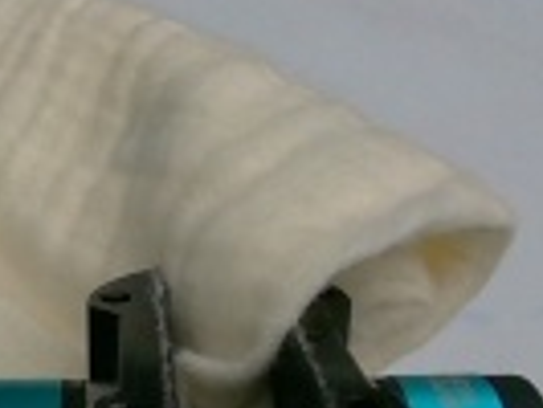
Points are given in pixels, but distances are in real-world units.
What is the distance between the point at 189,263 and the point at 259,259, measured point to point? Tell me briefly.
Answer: That's roughly 0.8 cm.
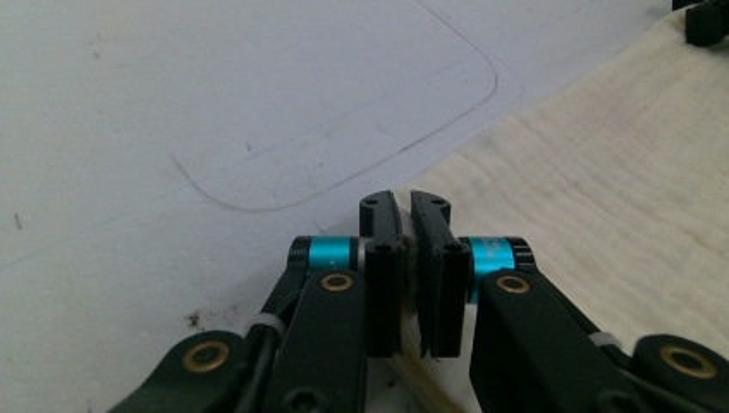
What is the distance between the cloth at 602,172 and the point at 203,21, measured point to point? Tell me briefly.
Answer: That's roughly 17.7 cm.
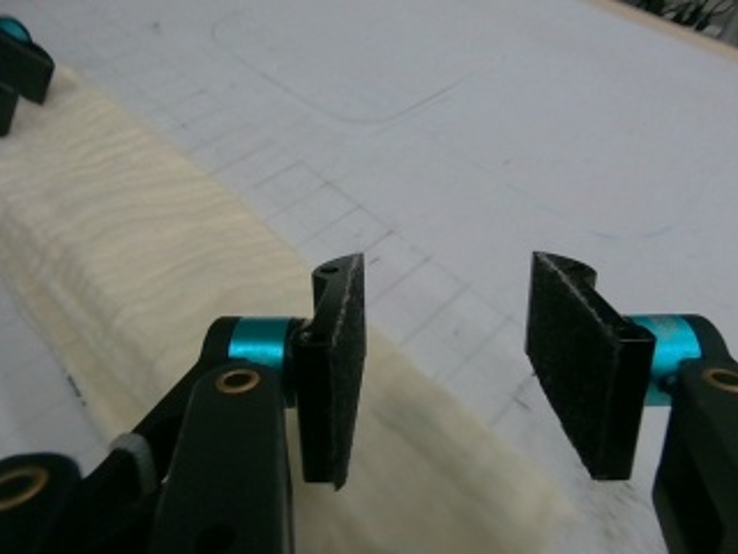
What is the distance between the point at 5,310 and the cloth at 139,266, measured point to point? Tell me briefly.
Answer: That's roughly 4.6 cm.
